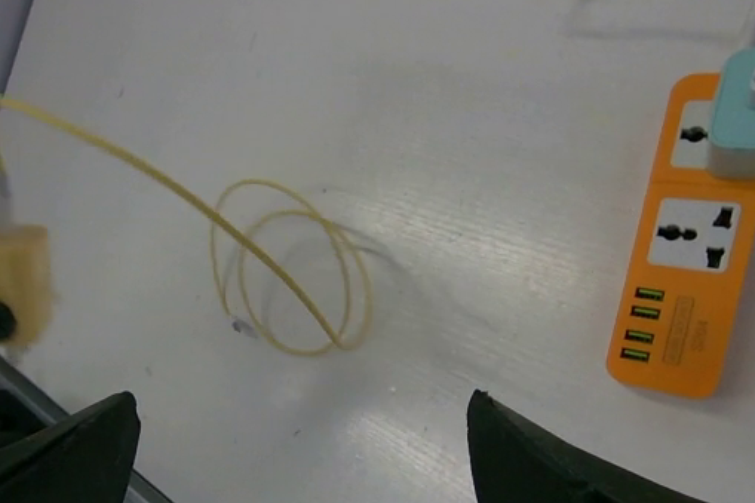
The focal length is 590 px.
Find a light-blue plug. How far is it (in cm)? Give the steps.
Position in the image: (740, 122)
Opposite edges: (743, 179), (751, 48)
Size in pixels = sqrt((751 - 743)^2 + (179 - 48)^2) = 131 px
Actual size ≈ 5.5 cm
Depth = focal length * actual size / size in pixels = 590 * 5.5 / 131 = 24.8 cm
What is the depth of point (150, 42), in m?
0.560
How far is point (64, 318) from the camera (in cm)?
59.0
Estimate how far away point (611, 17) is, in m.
0.340
